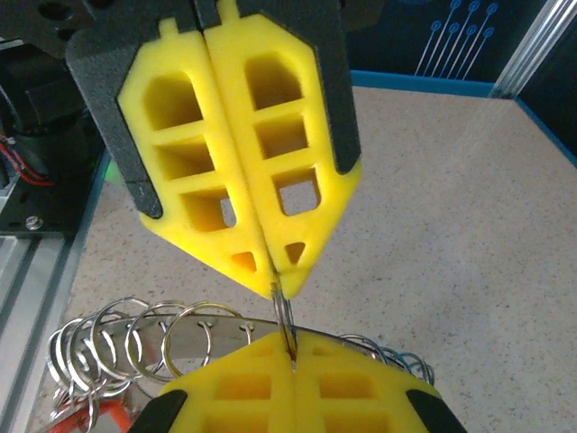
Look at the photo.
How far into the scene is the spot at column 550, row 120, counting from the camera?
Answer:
around 66.2 cm
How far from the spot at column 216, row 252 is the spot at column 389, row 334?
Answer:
around 29.4 cm
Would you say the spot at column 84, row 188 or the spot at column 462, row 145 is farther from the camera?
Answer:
the spot at column 462, row 145
